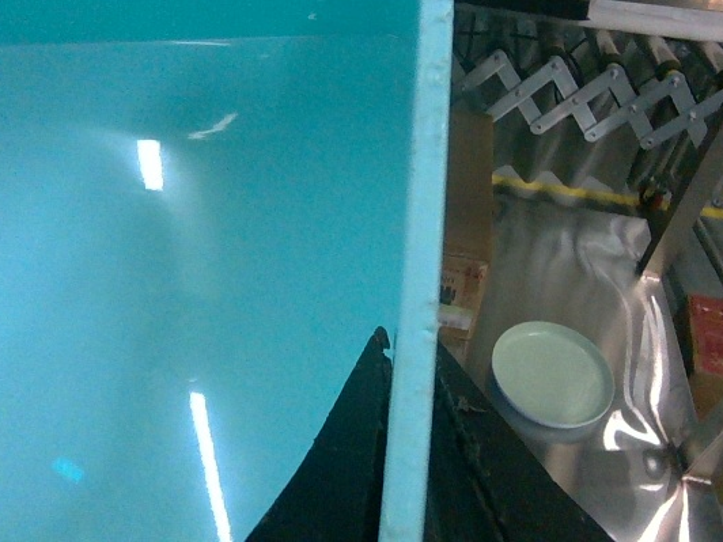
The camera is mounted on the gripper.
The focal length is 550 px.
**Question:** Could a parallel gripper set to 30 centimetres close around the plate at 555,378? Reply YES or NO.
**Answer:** YES

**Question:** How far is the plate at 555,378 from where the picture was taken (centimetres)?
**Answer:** 84.6

